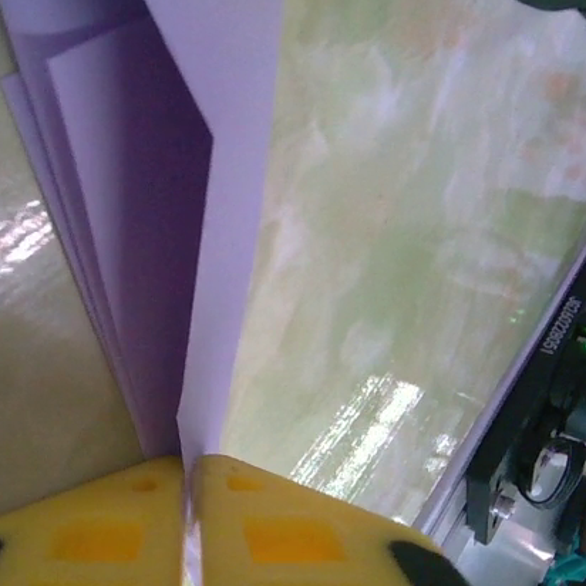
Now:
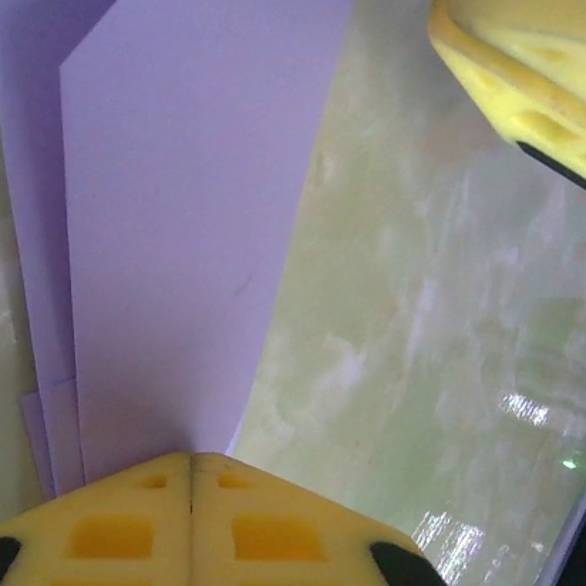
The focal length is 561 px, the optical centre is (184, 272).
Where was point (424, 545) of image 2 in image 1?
[413, 338]
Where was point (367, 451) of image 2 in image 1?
[386, 209]
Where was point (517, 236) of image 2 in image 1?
[537, 29]
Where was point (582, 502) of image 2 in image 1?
[525, 347]
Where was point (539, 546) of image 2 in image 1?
[490, 377]
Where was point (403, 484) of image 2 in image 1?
[408, 262]
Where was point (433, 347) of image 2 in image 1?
[455, 117]
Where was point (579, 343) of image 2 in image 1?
[555, 182]
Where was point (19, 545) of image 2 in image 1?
on the gripper
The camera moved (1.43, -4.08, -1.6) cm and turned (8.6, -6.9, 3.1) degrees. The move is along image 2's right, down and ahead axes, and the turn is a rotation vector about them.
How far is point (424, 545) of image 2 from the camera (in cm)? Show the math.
In image 1: (413, 338)
Lens distortion: small
With the camera's turn undone = (413, 338) rotated by (-8.6, 6.9, -3.1) degrees = (511, 417)
Parallax in y = 417 - 545 = -128 px
Pixels from centre = 417 - 272 = 145 px
Depth = (focal length · move down - pixels from centre · move ahead) / parallax = (561 · (-4.08) - 145 · (-1.6)) / (-128) = (-2288.88 - (-232)) / (-128) = -2056.88 / (-128) = 16.1 cm
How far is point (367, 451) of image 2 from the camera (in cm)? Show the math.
In image 1: (386, 209)
Lens distortion: small
With the camera's turn undone = (386, 209) rotated by (-8.6, 6.9, -3.1) degrees = (463, 279)
Parallax in y = 279 - 451 = -172 px
Pixels from centre = 279 - 272 = 7 px
Depth = (focal length · move down - pixels from centre · move ahead) / parallax = (561 · (-4.08) - 7 · (-1.6)) / (-172) = (-2288.88 - (-11.2)) / (-172) = -2277.68 / (-172) = 13.2 cm
